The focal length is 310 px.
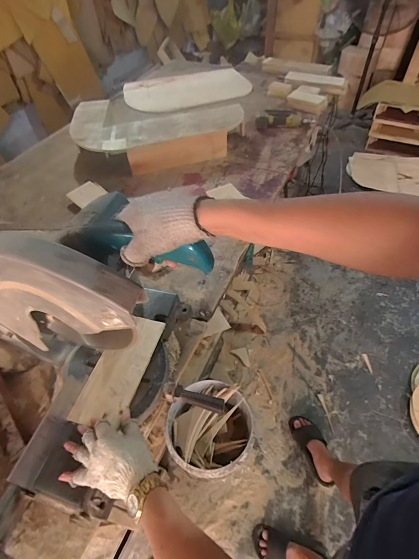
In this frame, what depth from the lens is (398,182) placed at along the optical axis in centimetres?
202.9

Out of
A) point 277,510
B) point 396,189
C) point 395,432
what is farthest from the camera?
point 396,189

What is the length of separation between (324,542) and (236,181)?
1.259m

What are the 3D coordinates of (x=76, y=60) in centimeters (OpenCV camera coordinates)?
(-79.4, -130.6, 185.0)

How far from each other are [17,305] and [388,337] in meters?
1.527

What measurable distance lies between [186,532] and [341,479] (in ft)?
2.486

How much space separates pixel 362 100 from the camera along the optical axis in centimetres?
196.9

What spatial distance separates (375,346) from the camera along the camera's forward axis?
143.8 centimetres

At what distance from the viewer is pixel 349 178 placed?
2227mm

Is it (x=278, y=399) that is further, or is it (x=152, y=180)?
(x=278, y=399)

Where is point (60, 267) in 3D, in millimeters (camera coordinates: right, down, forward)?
(-174, -14, 361)

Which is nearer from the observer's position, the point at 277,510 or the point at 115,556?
the point at 115,556

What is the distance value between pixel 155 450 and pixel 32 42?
203.7cm

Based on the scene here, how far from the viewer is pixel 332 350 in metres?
1.450

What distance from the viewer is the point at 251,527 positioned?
1.068 metres

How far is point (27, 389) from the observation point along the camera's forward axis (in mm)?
654

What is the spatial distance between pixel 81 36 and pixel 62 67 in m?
0.420

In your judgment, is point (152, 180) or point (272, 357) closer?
point (152, 180)

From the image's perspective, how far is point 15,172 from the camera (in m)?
1.140

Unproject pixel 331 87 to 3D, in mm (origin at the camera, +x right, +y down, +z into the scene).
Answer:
(576, -905, 1462)

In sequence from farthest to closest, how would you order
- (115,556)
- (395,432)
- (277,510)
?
1. (395,432)
2. (277,510)
3. (115,556)

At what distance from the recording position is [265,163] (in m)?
1.173

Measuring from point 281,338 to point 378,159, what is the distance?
156.6 cm
